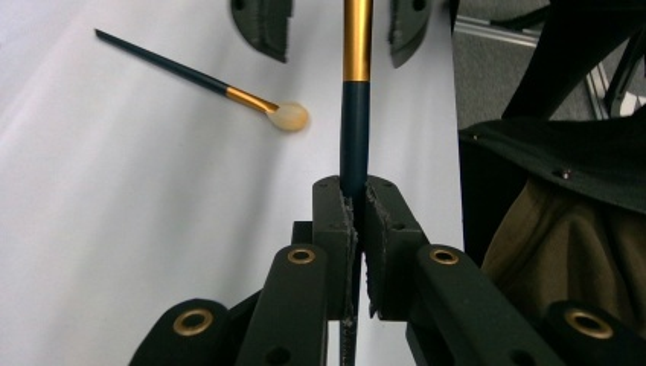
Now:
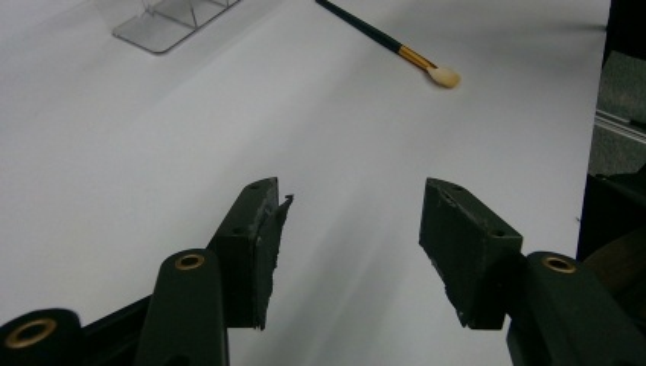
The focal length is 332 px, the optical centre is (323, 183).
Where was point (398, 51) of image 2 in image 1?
[225, 93]
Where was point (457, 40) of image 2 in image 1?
[295, 52]
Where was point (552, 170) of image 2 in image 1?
[425, 203]
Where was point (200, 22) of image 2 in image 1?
out of view
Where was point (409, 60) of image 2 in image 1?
[242, 103]
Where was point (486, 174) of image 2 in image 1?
hidden
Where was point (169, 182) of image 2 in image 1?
out of view
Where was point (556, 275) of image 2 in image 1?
on the gripper
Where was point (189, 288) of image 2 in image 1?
on the gripper
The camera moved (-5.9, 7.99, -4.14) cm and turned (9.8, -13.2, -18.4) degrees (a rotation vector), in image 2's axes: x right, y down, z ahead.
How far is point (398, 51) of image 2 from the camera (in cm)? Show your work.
In image 1: (225, 93)
Lens distortion: small
Without the rotation = (225, 93) rotated by (-9.8, 13.2, 18.4) degrees = (327, 140)
Shift in y = 140 - 51 = 89 px
Pixels from centre = 140 - 183 = -43 px
Depth = (focal length × move down - pixels from centre × move ahead) / shift = (332 × 7.99 - (-43) × (-4.14)) / 89 = (2652.68 - 178.02) / 89 = 2474.66 / 89 = 27.8 cm
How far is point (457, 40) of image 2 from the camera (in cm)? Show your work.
In image 1: (295, 52)
Lens distortion: small
Without the rotation = (295, 52) rotated by (-9.8, 13.2, 18.4) degrees = (403, 121)
Shift in y = 121 - 40 = 81 px
Pixels from centre = 121 - 183 = -62 px
Depth = (focal length × move down - pixels from centre × move ahead) / shift = (332 × 7.99 - (-62) × (-4.14)) / 81 = (2652.68 - 256.68) / 81 = 2396 / 81 = 29.6 cm
